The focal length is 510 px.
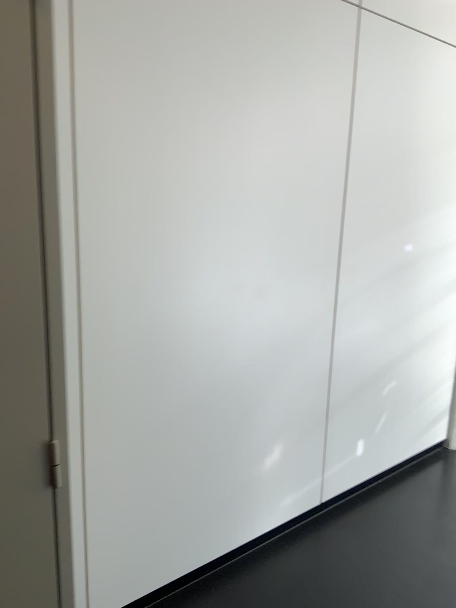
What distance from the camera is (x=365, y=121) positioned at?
2.06 meters

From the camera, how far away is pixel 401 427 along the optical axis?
270 centimetres

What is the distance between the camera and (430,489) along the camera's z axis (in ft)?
8.48

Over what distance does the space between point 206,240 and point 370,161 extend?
2.96 feet

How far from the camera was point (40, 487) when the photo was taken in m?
0.90

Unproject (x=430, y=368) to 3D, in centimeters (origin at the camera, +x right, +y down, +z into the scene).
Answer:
(109, 36, 274)

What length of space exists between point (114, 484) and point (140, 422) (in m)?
0.21

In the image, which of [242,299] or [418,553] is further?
[418,553]

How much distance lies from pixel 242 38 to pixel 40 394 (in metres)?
1.29

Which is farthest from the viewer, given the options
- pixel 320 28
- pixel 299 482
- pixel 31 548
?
pixel 299 482

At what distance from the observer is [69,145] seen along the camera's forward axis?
4.30 feet

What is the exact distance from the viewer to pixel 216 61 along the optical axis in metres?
1.55

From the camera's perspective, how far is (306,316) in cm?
205

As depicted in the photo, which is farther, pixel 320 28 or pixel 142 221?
pixel 320 28

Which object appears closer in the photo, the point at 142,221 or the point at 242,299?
the point at 142,221

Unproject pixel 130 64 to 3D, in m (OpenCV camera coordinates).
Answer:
(-0.27, -0.65, 1.38)

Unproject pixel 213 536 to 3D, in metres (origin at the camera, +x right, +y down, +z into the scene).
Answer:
(-0.06, 0.90, 1.94)

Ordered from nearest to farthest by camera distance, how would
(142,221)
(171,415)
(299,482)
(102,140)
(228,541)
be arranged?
(102,140) → (142,221) → (171,415) → (228,541) → (299,482)

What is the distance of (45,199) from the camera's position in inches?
32.0

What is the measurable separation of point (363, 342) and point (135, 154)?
4.57 feet

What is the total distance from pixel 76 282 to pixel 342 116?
122cm

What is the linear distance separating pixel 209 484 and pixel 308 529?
66 centimetres

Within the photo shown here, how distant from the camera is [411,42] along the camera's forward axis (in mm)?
2148
